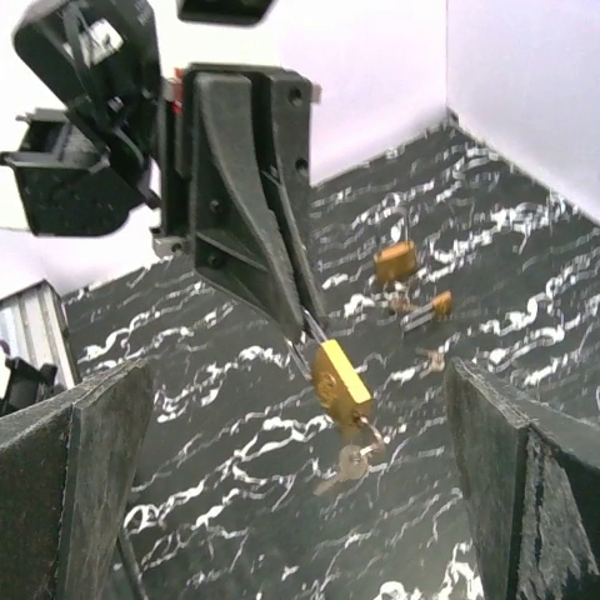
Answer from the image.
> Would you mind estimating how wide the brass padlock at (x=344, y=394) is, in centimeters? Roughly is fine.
3 cm
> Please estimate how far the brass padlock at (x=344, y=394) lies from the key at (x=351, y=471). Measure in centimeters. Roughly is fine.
36 cm
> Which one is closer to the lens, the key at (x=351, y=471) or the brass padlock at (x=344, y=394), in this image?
the brass padlock
